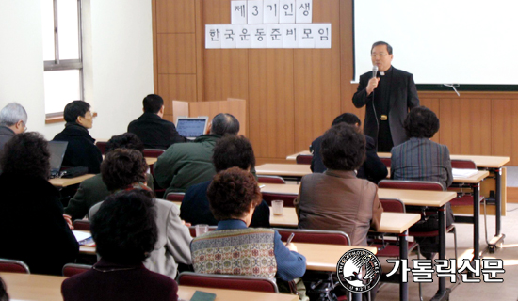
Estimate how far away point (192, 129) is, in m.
7.207
